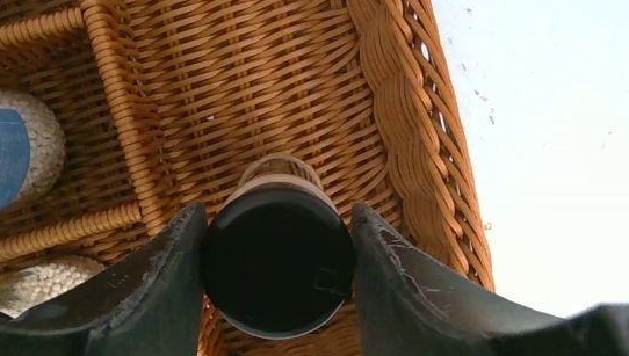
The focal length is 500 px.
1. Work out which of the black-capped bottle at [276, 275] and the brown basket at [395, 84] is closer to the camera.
The black-capped bottle
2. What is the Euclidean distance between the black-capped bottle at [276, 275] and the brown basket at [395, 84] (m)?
0.118 metres
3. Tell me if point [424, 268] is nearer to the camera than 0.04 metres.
Nope
